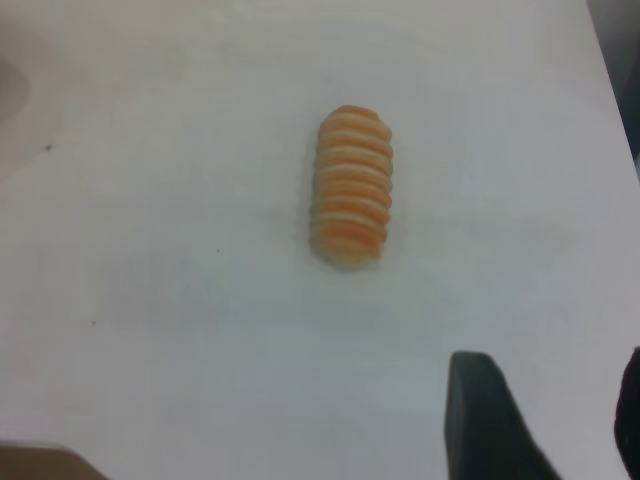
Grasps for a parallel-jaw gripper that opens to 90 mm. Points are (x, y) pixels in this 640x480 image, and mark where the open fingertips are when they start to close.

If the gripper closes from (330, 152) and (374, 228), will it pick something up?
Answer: No

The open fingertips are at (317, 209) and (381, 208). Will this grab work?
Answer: No

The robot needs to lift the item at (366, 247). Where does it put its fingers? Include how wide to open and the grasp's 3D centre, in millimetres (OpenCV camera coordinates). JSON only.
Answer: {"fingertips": [[300, 183], [403, 193]], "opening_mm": 84, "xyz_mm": [30, -46, 492]}

